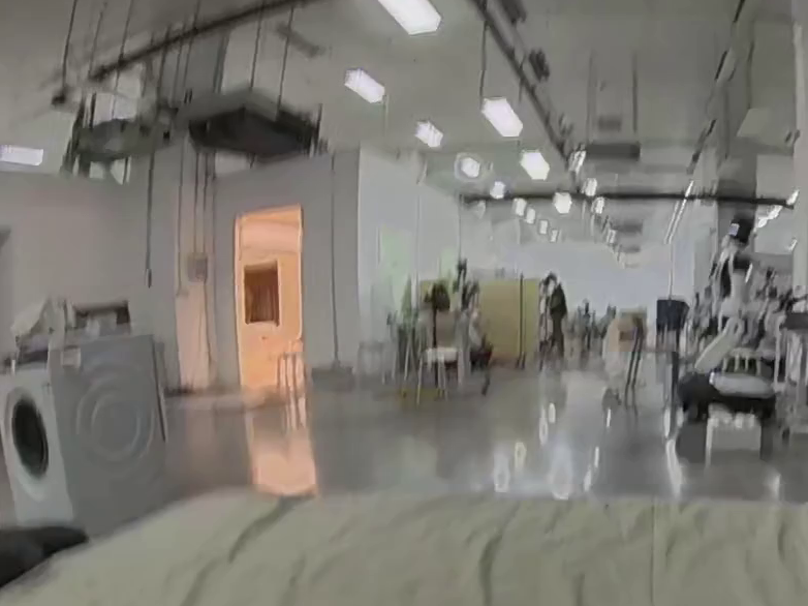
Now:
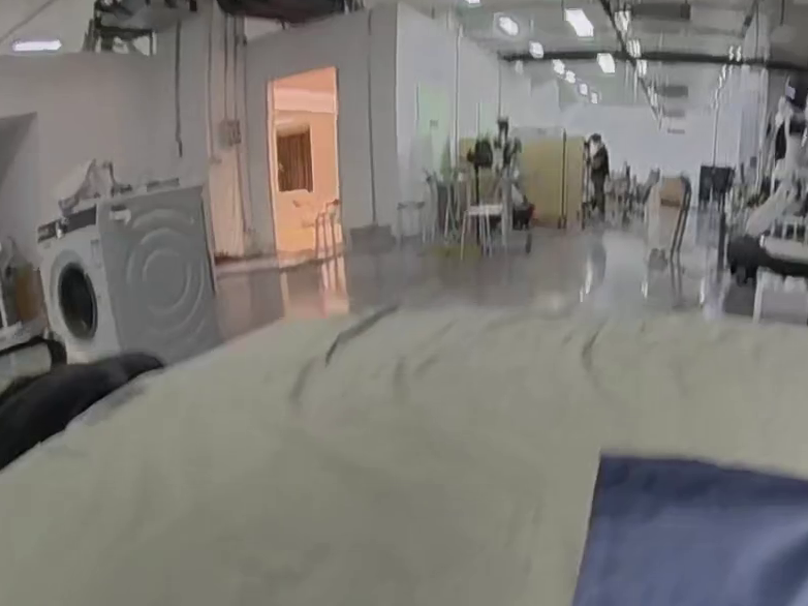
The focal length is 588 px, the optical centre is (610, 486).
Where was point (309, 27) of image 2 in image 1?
[276, 166]
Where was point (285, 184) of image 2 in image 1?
[253, 317]
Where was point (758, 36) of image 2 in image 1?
[707, 171]
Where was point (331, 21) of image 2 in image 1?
[296, 161]
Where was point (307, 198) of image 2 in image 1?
[274, 331]
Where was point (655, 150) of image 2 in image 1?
[613, 284]
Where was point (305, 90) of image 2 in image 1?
[271, 227]
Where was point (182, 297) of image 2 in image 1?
[131, 442]
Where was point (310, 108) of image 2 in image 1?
[276, 244]
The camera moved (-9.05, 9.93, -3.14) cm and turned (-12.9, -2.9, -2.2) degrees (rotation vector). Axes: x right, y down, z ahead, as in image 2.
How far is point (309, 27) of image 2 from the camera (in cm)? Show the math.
Same point in image 1: (276, 166)
Lens distortion: too large to triangulate
Estimated depth ≈ 500.8 cm
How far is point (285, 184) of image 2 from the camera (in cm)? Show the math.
Same point in image 1: (253, 317)
Lens distortion: too large to triangulate
Estimated depth ≈ 606.0 cm
